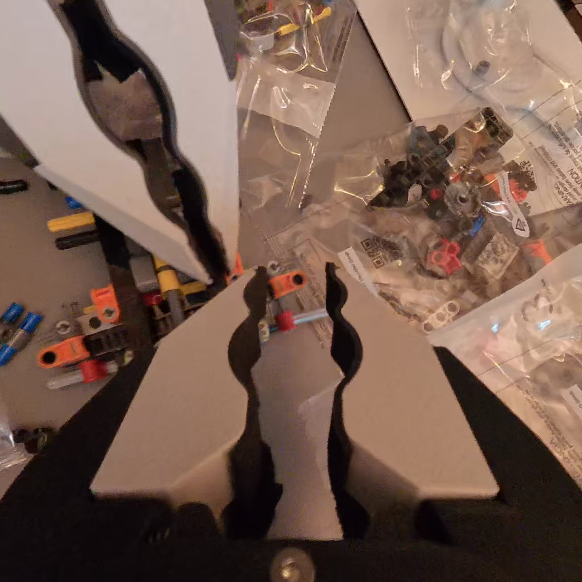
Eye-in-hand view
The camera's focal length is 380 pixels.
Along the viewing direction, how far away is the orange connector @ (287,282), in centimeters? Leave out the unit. 15.8
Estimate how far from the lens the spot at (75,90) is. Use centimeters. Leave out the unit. 10.2
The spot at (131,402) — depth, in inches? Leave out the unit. 3.1
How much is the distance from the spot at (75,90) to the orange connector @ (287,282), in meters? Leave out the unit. 0.092
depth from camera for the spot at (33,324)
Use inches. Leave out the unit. 6.4
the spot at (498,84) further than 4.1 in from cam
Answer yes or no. Yes
